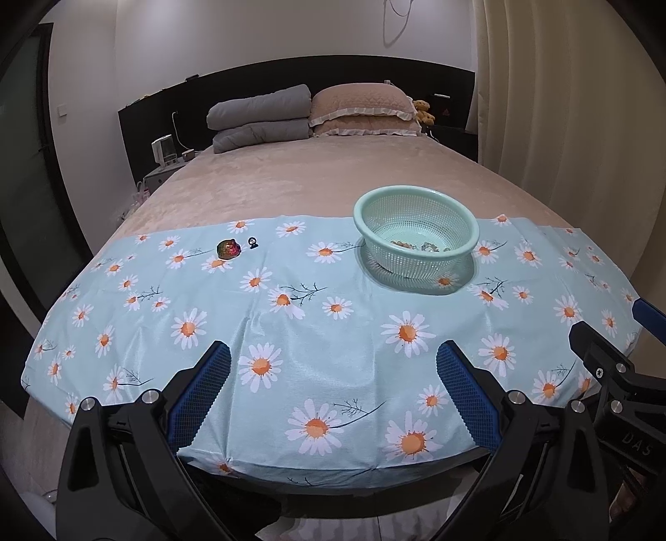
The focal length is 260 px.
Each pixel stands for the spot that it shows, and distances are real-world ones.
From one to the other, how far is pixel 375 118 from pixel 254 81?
0.939 m

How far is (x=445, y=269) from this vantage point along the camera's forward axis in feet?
1.225

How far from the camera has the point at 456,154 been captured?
41.33 inches

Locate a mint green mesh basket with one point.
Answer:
(416,208)

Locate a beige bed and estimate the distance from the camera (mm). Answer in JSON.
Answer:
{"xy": [299, 183], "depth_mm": 717}

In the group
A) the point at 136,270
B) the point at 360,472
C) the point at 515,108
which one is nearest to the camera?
the point at 360,472

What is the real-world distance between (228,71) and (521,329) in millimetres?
2141

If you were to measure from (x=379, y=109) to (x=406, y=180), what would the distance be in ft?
3.017

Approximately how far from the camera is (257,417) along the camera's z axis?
0.242 metres

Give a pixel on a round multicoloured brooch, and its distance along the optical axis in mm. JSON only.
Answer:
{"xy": [229, 249], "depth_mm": 454}

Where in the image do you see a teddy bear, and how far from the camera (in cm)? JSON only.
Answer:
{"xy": [423, 111], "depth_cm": 157.9}

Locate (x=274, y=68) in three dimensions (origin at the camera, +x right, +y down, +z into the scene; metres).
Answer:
(-0.410, -1.450, 1.382)

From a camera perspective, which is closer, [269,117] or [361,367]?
[361,367]

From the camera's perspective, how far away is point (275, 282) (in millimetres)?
385

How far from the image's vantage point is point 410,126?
135.7 cm

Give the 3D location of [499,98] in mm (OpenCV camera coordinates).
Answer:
(1104, -1139, 1125)

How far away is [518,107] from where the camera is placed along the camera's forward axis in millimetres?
1007

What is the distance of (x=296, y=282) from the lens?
0.386m

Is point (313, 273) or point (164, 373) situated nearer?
point (164, 373)

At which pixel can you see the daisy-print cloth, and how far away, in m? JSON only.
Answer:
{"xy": [333, 333], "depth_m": 0.315}

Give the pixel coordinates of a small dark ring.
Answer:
(252, 242)

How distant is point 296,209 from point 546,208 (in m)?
0.804

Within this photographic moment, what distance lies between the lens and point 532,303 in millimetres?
318
